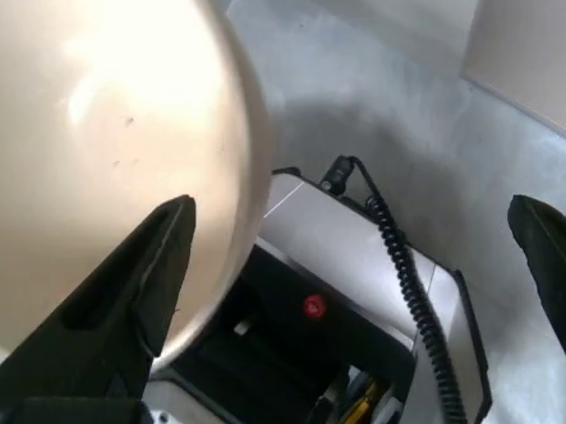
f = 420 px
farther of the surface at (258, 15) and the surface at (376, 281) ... the surface at (258, 15)
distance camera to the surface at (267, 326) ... 50.4 cm
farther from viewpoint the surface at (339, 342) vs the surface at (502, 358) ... the surface at (502, 358)
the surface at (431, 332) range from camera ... 41.8 cm
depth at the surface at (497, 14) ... 49.5 cm
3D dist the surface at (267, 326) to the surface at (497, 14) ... 47.7 cm
